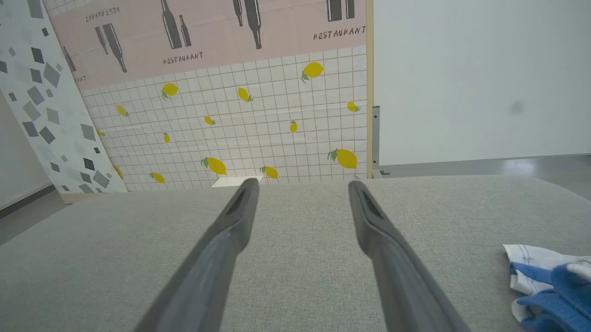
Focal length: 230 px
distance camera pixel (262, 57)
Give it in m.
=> 0.827 metres
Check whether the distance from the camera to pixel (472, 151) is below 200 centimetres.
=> Yes
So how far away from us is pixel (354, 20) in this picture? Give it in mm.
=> 737 millimetres
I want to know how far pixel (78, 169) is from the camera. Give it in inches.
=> 47.7 inches
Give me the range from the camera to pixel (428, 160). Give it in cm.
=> 106.8 centimetres
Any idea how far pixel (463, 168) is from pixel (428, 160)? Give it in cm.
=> 16.4 centimetres
